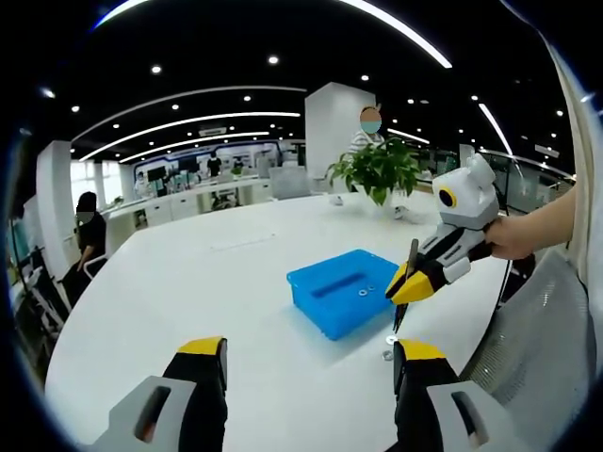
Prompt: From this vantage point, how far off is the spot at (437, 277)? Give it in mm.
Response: Roughly 182 mm from the viewpoint.

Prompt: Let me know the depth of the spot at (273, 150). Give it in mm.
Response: Looks like 4878 mm.

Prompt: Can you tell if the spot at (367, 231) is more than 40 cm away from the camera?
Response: yes

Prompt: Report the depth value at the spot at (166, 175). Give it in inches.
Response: Depth: 155.8 in.

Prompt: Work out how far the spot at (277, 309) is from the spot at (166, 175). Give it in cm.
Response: Just about 562.7 cm.

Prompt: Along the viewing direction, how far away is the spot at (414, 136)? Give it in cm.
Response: Estimated at 418.1 cm.

